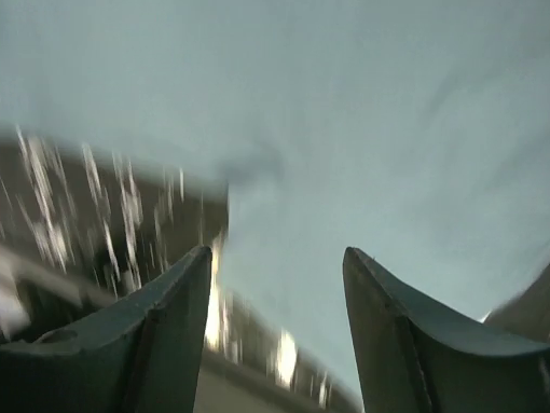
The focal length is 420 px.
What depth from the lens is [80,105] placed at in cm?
41.4

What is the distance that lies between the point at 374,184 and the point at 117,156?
0.258 m

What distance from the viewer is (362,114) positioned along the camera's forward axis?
0.932ft

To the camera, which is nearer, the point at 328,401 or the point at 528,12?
the point at 528,12

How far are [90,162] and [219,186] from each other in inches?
6.43

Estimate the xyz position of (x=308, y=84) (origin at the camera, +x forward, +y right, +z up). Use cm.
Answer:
(29.4, 2.4, 8.5)

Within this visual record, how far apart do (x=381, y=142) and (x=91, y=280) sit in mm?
414

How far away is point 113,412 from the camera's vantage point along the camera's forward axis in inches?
2.53

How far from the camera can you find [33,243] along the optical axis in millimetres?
562

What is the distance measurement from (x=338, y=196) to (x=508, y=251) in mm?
121

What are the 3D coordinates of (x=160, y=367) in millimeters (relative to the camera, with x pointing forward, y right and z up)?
(88, -24, -33)

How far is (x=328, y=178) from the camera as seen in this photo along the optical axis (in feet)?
1.038

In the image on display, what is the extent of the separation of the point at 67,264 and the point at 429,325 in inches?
21.75

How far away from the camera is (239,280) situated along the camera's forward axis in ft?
1.329

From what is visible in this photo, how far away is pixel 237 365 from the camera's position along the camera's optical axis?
459 mm

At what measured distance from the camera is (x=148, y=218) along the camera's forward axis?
1.418ft

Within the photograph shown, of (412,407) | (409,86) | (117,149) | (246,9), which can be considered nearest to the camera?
(412,407)

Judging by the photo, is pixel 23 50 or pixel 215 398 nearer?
pixel 23 50

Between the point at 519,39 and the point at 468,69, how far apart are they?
29 millimetres

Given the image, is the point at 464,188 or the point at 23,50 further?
the point at 23,50

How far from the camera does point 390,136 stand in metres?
0.281

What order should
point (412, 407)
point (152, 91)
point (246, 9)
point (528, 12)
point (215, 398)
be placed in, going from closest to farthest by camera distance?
1. point (412, 407)
2. point (528, 12)
3. point (246, 9)
4. point (152, 91)
5. point (215, 398)

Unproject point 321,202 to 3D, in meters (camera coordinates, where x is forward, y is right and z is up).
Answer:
(0.328, 0.036, 0.003)
